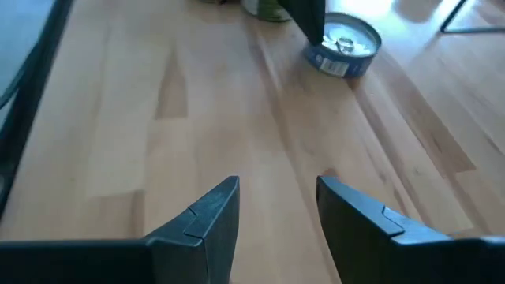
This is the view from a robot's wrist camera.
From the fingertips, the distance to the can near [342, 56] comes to 222 mm.
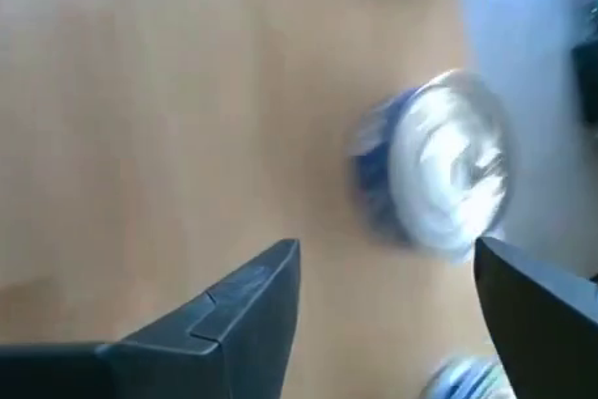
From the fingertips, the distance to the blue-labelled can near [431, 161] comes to 91 mm.
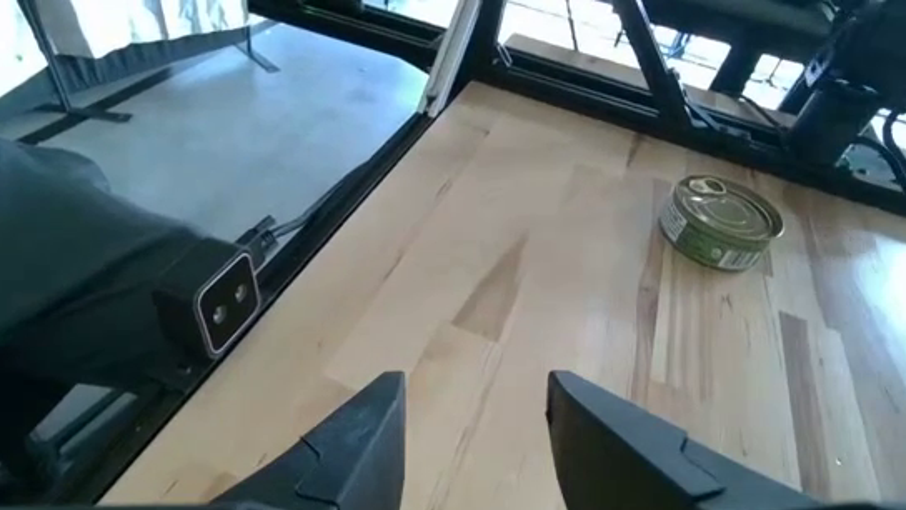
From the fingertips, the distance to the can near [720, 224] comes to 367 mm.
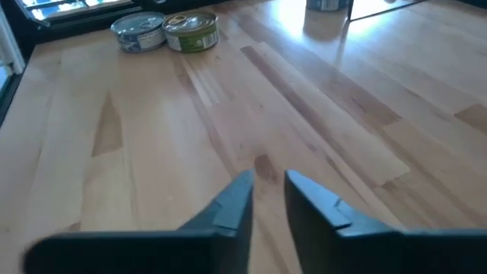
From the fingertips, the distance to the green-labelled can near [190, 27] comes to 334 mm.
